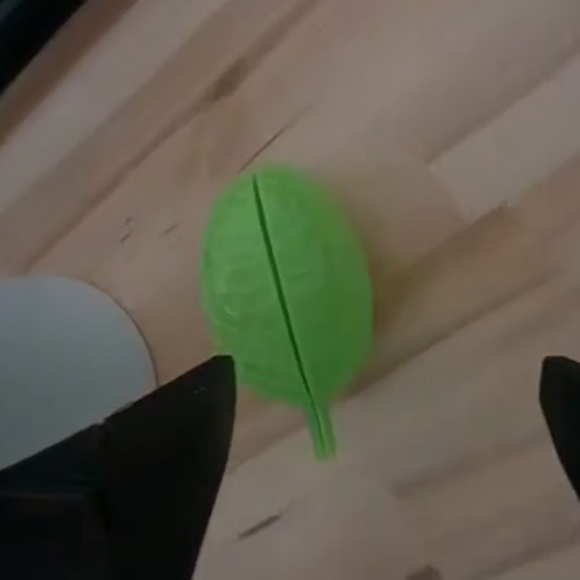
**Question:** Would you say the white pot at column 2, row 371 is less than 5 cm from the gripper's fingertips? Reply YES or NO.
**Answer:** NO

